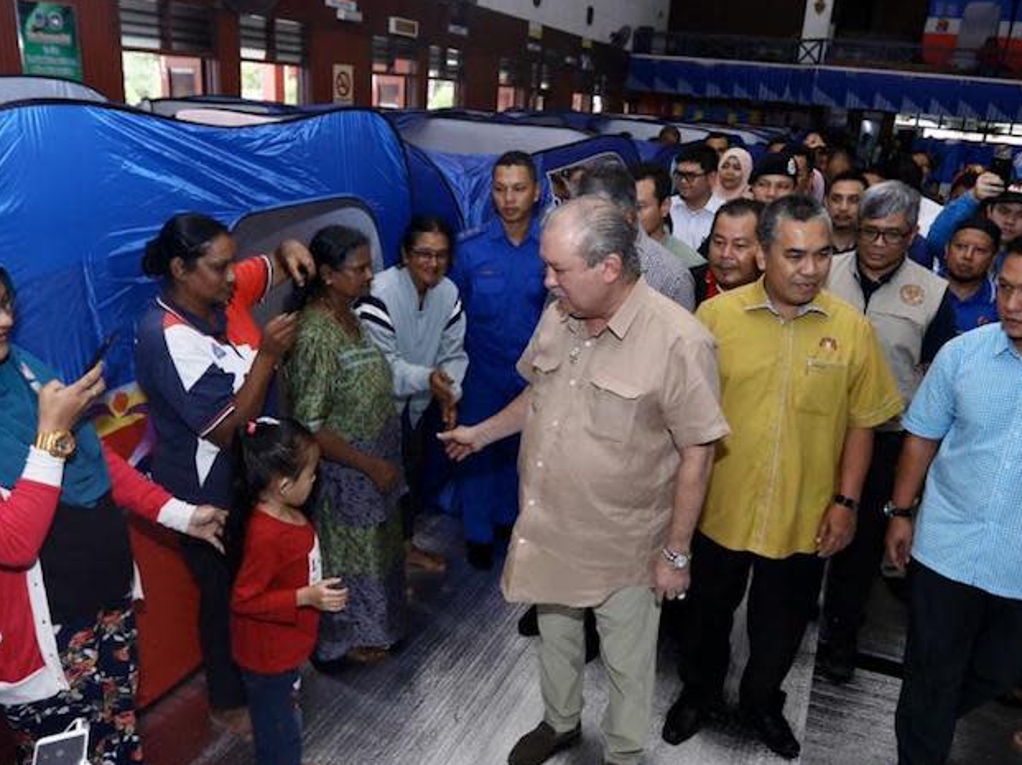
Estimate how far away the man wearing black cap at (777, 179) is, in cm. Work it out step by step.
Endpoints: (750, 194), (796, 174)
Physical size ≈ 26.9 cm
Size in pixels = sqrt((796 - 750)^2 + (194 - 174)^2) = 50 px
Focal length ≈ 790 px
Distance from the camera = focal length * physical size / size in pixels = 790 * 26.9 / 50 = 425.0 cm
